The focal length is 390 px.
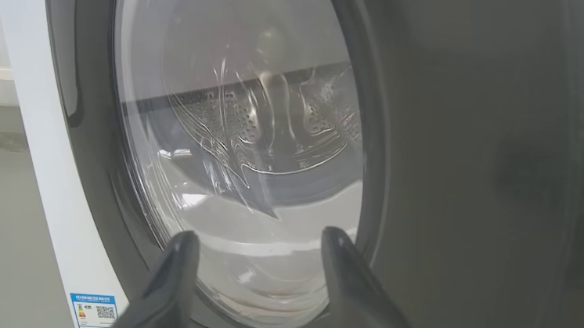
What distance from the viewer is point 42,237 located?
816mm

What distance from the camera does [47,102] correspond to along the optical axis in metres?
0.406

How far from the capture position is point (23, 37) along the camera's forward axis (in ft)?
1.231

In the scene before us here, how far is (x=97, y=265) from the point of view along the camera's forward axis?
508mm

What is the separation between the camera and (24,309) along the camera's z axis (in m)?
0.643
